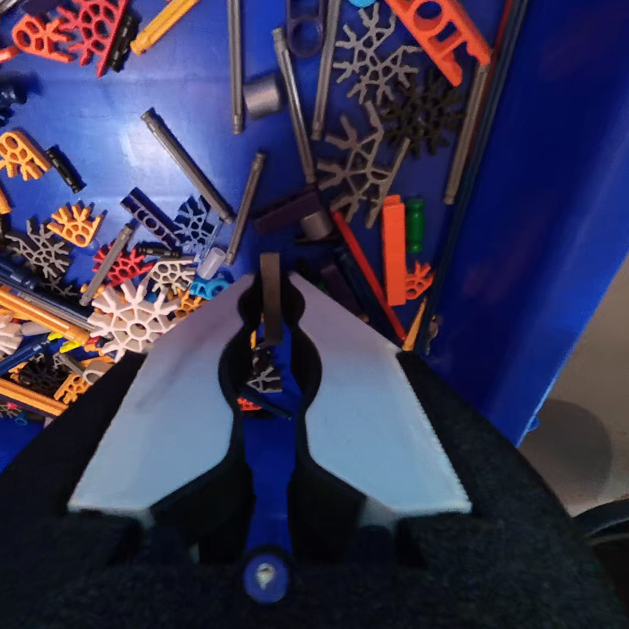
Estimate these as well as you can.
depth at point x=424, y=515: 64 millimeters
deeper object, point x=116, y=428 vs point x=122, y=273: Point x=122, y=273
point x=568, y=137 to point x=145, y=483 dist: 107 millimeters
